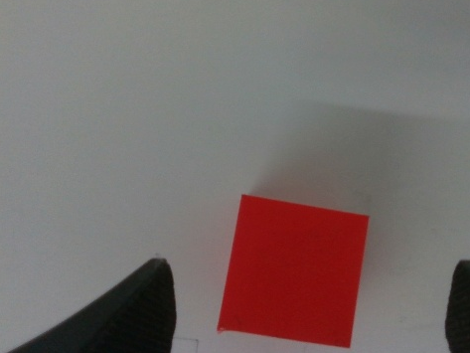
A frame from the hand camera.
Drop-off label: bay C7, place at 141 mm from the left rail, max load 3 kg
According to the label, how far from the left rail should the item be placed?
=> The item should be placed 141 mm from the left rail.
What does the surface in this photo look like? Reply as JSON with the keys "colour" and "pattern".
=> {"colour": "pale grey", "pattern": "plain"}
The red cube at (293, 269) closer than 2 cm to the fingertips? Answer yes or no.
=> no
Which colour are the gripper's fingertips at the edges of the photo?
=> The gripper's fingertips are black.
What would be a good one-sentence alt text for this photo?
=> A red cube sits on a plain pale grey surface between two dark gripper fingertips.
